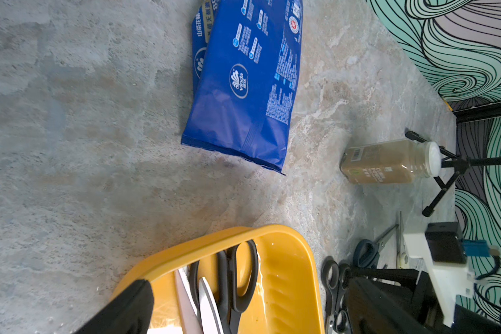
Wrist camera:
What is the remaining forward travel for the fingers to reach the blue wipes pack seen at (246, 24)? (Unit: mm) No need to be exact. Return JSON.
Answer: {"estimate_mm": 157}
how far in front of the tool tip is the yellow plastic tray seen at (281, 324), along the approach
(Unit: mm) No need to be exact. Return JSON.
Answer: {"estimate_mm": 62}
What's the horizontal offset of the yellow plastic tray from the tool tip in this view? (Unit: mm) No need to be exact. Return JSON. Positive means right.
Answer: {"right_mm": 33}
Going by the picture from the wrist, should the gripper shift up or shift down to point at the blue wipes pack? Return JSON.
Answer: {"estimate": "up"}
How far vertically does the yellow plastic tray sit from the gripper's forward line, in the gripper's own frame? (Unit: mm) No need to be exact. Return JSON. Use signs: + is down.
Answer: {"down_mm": 140}
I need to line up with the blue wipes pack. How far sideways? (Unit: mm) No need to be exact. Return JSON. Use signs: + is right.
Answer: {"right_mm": -3}
